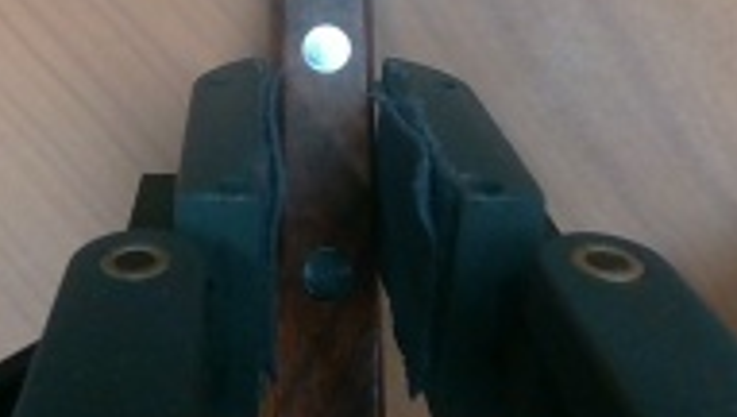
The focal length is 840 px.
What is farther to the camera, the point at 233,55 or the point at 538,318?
the point at 233,55

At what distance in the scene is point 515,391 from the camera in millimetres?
79

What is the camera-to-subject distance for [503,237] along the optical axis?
7.6 centimetres

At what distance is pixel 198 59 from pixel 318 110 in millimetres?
30

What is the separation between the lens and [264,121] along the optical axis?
3.26 inches

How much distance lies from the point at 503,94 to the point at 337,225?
0.04 m

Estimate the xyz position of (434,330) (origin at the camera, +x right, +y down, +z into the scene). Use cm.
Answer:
(0.6, 1.1, 8.1)

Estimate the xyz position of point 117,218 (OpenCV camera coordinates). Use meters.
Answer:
(-0.034, 0.001, 0.111)

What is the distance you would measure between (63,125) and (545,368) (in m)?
0.07

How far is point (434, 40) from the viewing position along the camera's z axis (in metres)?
0.12

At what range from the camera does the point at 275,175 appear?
8.3 centimetres

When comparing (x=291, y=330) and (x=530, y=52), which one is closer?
(x=291, y=330)

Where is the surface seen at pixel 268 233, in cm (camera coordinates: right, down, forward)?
(-0.9, 0.2, 7.7)

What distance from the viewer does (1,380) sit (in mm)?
69

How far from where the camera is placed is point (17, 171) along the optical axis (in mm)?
109

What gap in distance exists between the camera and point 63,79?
10.9cm

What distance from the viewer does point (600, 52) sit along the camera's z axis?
0.12 metres

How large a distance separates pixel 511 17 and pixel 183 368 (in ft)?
0.26

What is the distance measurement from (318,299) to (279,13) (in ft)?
0.10

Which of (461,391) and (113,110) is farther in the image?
(113,110)
